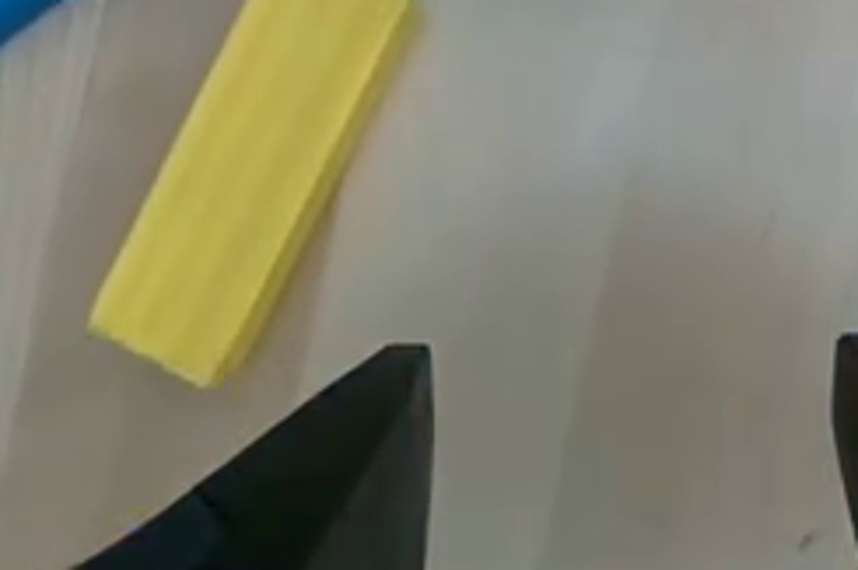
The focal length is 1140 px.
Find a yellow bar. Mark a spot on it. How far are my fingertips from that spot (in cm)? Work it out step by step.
Where the fingertips would meet: at (622, 384), depth: about 10.9 cm
Yellow bar: at (253, 155), depth: about 18.0 cm
Ahead = object depth - fingertip depth = 18.0 - 10.9 = 7.1 cm
Right of the fingertips: about -5.1 cm
Down from the fingertips: about -2.4 cm
Straight-line distance = sqrt(ahead^2 + right^2 + down^2) = sqrt(7.1^2 + (-5.1)^2 + (-2.4)^2) = 9.1 cm
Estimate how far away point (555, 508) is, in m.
0.189
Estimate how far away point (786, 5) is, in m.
0.189
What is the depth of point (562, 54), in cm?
19.2
